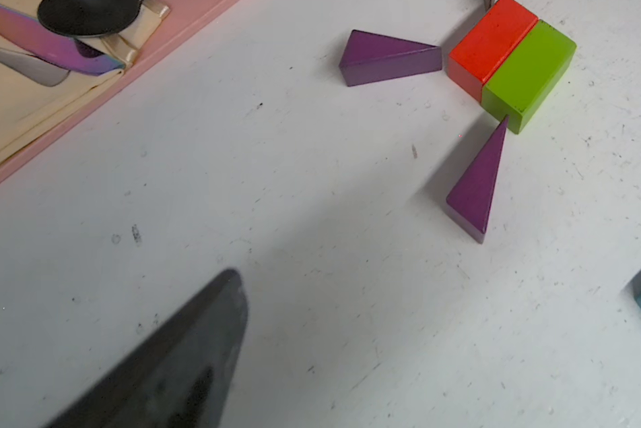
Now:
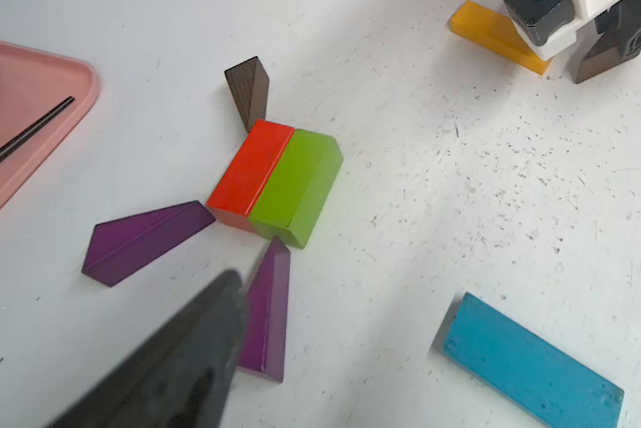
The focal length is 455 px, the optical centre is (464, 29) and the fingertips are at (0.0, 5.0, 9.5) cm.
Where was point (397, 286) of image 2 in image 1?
[601, 214]
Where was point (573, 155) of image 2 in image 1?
out of view
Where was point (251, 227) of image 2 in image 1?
[478, 93]
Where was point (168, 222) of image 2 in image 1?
[413, 55]
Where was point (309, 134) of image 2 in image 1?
[553, 31]
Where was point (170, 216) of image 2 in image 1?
[416, 50]
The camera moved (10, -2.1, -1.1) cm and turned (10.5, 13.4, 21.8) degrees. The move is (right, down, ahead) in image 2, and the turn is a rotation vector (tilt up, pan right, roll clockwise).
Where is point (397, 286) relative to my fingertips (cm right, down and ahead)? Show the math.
Same point in image 1: (601, 214)
Lens distortion: small
With the camera's turn undone = (601, 214) rotated by (-10.5, -13.4, -21.8) degrees = (575, 255)
Shift in x = 575 - 397 = 178 px
Pixels from centre = 575 - 464 = 111 px
Depth = (focal length * move right - pixels from centre * move ahead) / shift = (455 * 10 - 111 * (-1.1)) / 178 = (4550 - (-122.1)) / 178 = 4672.1 / 178 = 26.2 cm
Right of the camera ~ -3.9 cm
Down from the camera ~ 13.9 cm
From the fingertips = (right, down, depth) - fingertips = (-3.9, 13.9, 26.2) - (0.0, 5.0, 9.5) = (-3.9, 8.9, 16.7) cm
Between the fingers? no
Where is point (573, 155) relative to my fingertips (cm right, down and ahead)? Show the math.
Same point in image 1: out of view, so can't triangulate
Depth by eye ~ 32.5 cm
Right of the camera ~ 7.8 cm
Down from the camera ~ 8.4 cm
From the fingertips = (right, down, depth) - fingertips = (7.8, 8.4, 32.5) - (0.0, 5.0, 9.5) = (7.8, 3.4, 23.0) cm
Between the fingers? no
